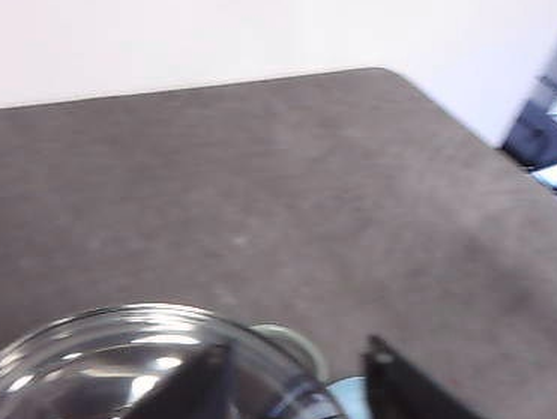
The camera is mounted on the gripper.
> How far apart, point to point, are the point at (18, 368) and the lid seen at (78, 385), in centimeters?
3.4 cm
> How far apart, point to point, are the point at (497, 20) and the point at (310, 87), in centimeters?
53.7 cm
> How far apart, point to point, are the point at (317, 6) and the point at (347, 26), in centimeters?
9.1 cm
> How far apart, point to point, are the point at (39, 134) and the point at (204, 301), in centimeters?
29.0 cm
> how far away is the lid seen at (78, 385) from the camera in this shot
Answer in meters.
0.399 m
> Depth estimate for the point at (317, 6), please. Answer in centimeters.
103.1 cm
